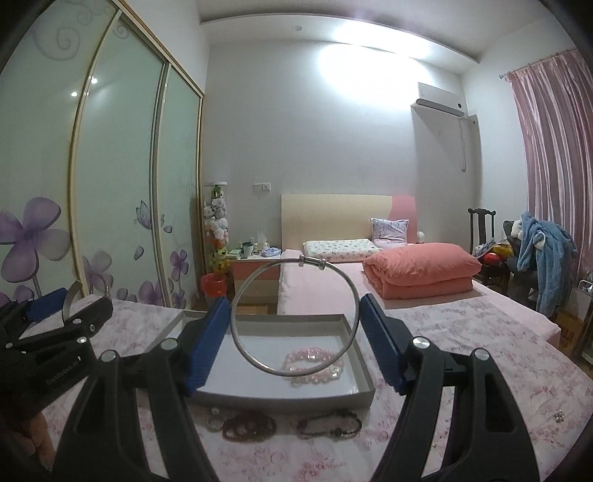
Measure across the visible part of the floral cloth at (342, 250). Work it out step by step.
Real span ~ 67.8 cm
Endpoints: (304, 252), (380, 249)
Span in the image = sqrt((380 - 304)**2 + (252 - 249)**2) = 76 px
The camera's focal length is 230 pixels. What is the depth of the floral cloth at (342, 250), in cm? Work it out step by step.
Depth = focal length * real span / span in the image = 230 * 67.8 / 76 = 205.2 cm
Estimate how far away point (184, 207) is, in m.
1.927
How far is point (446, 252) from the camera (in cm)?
120.1
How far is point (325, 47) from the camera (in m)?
2.027
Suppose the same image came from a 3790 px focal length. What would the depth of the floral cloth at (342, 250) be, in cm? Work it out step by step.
Depth = focal length * real span / span in the image = 3790 * 67.8 / 76 = 3381.1 cm
